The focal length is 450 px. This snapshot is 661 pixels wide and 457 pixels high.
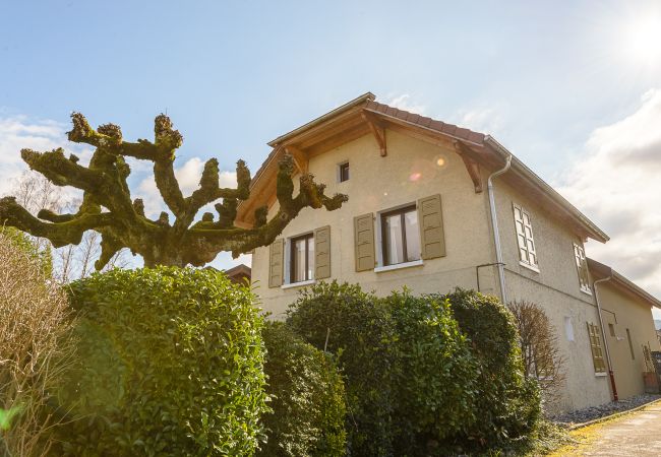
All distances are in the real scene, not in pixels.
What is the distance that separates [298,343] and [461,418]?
9.51 ft

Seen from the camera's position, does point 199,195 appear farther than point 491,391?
Yes

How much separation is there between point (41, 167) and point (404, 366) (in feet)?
23.8

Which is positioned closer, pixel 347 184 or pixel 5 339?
pixel 5 339

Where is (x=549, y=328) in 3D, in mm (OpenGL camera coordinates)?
(5493, -2511, -11234)

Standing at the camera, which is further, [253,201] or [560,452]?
[253,201]

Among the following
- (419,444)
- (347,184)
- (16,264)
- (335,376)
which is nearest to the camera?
(16,264)

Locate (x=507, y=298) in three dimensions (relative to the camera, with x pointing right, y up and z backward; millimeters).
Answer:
(3807, -1495, -9617)

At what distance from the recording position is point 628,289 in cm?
1895

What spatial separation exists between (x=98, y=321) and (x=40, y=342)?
21.5 inches

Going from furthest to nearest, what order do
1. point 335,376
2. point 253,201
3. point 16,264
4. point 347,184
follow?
point 253,201 > point 347,184 > point 335,376 > point 16,264

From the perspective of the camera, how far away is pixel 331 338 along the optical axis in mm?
5793

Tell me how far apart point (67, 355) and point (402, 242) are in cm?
893

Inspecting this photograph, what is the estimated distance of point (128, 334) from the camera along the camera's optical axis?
353 cm

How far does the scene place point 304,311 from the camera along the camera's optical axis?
20.3 ft

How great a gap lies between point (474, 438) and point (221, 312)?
464 cm

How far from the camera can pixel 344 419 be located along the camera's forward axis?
16.4 ft

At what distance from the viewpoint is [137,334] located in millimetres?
3506

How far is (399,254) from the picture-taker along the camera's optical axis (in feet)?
37.3

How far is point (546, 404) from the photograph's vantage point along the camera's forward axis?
993 cm

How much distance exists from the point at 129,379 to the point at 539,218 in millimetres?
12528

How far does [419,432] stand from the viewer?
612cm

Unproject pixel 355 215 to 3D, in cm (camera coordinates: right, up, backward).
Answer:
(68, 35, -1222)
